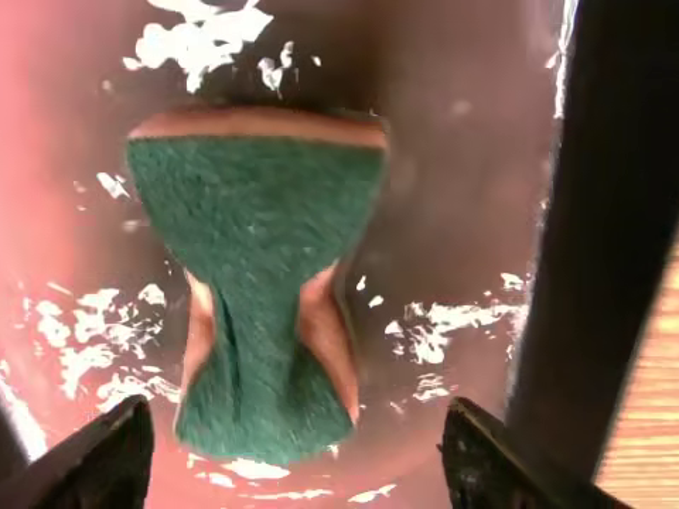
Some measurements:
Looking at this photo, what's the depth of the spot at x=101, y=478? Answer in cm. It's about 6.9 centimeters away.
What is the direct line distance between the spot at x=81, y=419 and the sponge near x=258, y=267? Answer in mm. It comes to 110 millimeters.
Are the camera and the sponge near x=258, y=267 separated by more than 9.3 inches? No.
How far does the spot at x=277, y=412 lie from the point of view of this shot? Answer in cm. 11.4 centimeters from the camera.
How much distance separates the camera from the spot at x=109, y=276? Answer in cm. Depth: 12.9 centimeters.
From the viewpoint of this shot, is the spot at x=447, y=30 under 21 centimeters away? Yes.
